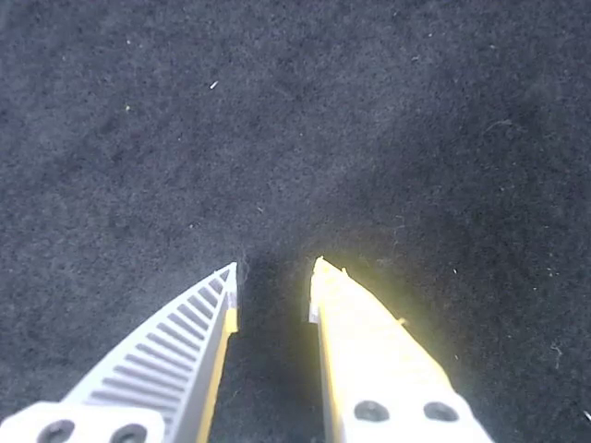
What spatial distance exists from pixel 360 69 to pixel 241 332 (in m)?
0.09

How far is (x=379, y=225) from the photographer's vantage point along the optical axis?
13.5 cm

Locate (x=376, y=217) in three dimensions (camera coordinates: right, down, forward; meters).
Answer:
(0.029, 0.000, 0.135)

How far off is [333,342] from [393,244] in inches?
2.12

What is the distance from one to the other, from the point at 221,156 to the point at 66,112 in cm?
4.8

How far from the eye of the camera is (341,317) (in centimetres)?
10.1

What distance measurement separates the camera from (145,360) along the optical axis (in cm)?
8.6

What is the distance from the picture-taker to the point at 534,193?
0.14 m

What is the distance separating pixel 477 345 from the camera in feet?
0.47

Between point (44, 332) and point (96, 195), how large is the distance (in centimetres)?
4.6

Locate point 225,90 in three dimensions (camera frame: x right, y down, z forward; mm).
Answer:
(-18, -38, 129)

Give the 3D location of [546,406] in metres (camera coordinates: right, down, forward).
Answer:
(0.091, 0.067, 0.147)

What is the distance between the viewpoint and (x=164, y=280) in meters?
0.13

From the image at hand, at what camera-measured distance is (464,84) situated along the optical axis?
0.13m

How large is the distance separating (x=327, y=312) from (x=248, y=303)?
3.8 centimetres

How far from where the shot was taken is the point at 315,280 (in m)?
0.12

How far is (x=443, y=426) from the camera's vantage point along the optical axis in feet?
0.23

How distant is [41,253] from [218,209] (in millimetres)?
56
